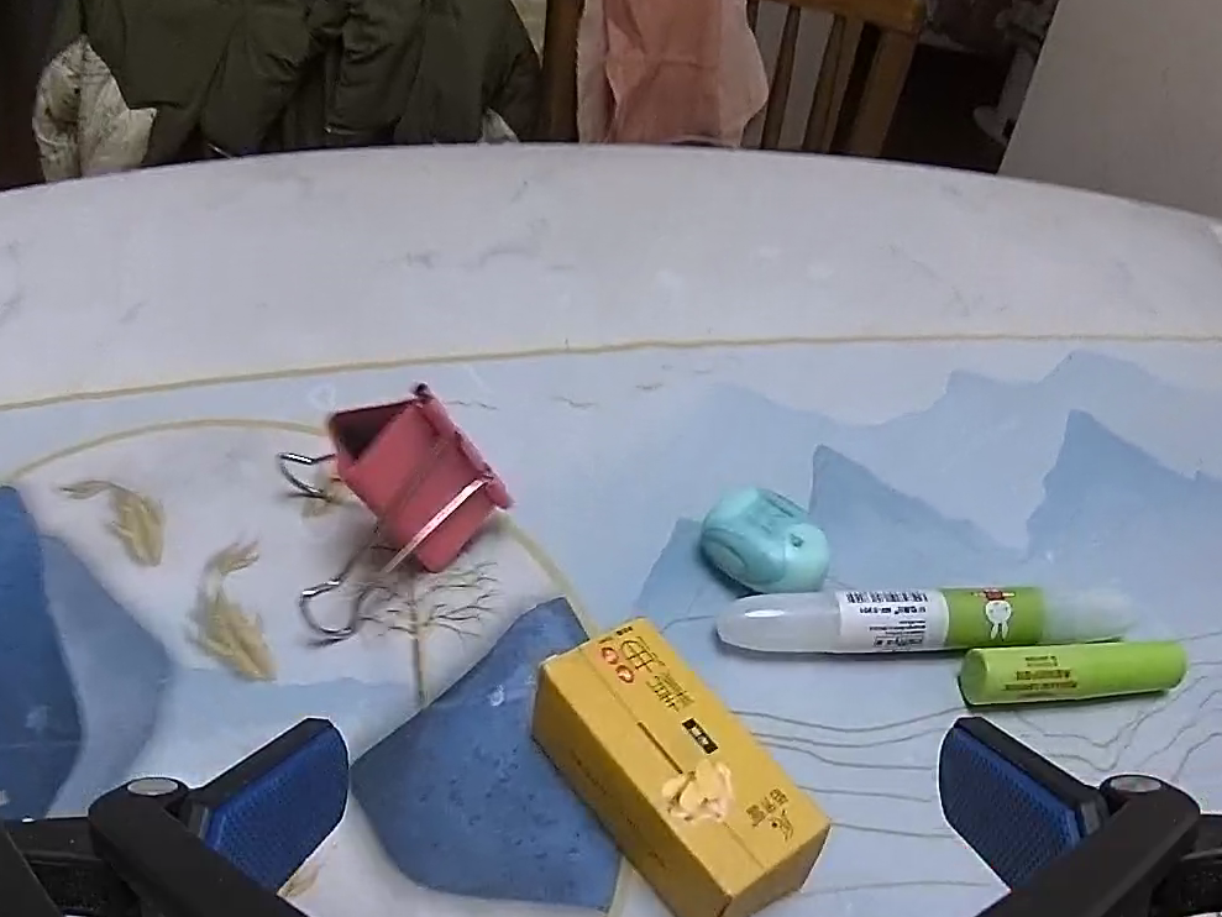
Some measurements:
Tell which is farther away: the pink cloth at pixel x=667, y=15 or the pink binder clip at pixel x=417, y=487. The pink cloth
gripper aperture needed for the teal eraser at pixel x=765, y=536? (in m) 0.038 meters
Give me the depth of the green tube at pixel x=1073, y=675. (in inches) 10.0 inches
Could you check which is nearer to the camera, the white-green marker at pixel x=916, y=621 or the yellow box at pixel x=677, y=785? The yellow box
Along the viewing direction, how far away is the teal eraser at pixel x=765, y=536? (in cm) 26.7 centimeters
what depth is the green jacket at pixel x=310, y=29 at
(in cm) 92.7 centimeters
